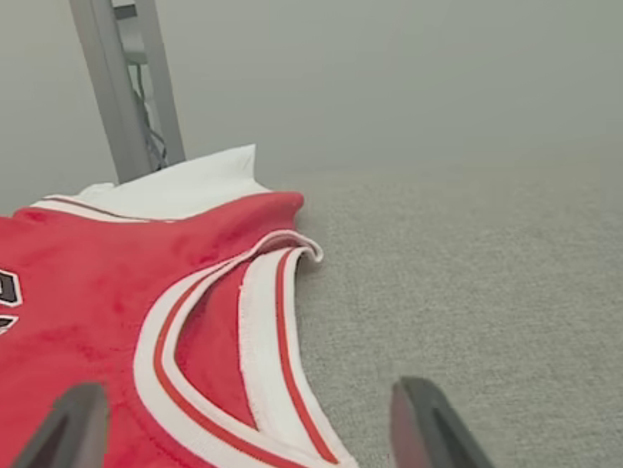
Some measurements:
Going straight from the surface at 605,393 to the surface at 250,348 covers 11.8 centimetres.
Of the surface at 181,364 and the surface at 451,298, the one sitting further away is the surface at 451,298.
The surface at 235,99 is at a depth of 67.6 centimetres.
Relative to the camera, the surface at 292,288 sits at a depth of 27.7 centimetres.
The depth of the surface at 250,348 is 25.4 centimetres.
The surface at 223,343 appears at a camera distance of 25.9 centimetres.
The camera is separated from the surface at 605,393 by 23.5 centimetres.
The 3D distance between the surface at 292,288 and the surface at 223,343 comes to 3.7 centimetres.
